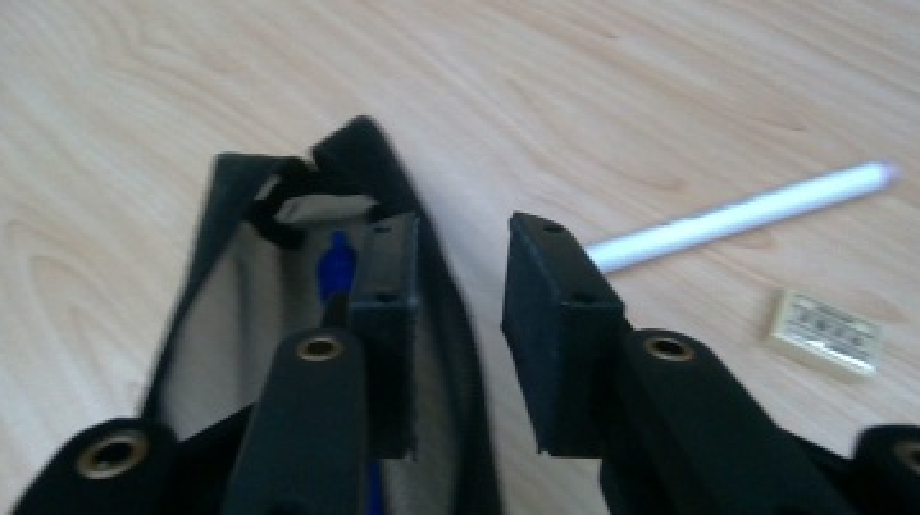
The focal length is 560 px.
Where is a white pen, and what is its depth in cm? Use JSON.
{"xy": [862, 180], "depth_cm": 22.7}
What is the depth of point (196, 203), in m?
0.269
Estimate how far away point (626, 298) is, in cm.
22.5
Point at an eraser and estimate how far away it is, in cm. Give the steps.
Location: (829, 336)
Edge pixels: (816, 364), (838, 309)
Size in pixels = √((838 − 816)² + (364 − 309)²) = 59 px
True size ≈ 2.2 cm
Distance = focal length × true size ÷ size in pixels = 560 × 2.2 ÷ 59 = 20.9 cm
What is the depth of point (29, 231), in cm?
27.1
